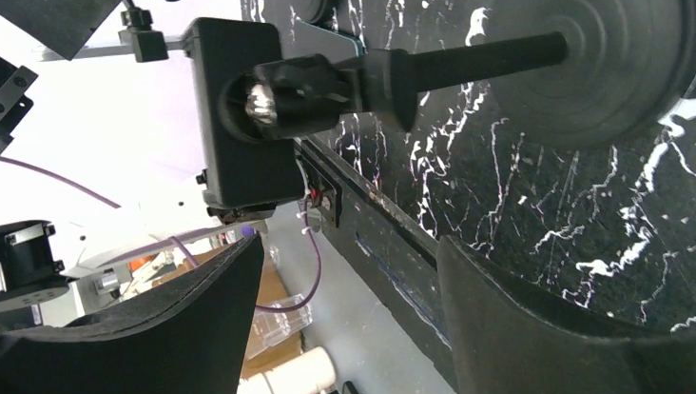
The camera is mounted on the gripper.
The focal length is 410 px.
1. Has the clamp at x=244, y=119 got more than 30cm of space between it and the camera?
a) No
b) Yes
a
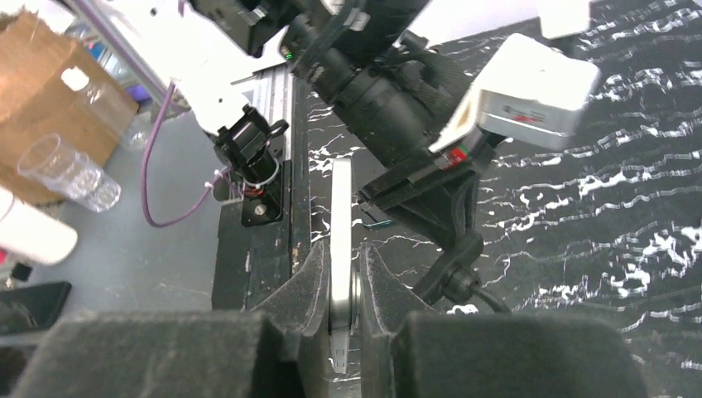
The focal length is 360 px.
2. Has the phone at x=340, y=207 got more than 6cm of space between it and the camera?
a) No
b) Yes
b
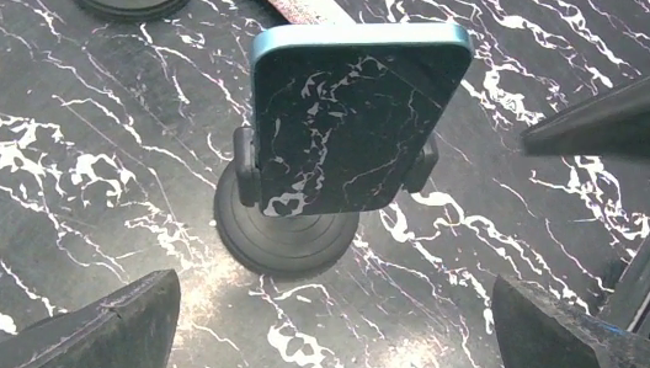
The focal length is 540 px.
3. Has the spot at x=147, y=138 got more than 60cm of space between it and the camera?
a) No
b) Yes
a
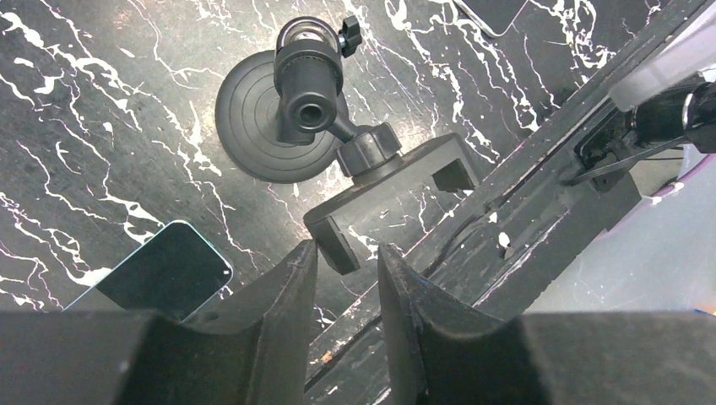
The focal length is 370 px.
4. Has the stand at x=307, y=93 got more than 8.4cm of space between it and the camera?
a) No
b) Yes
b
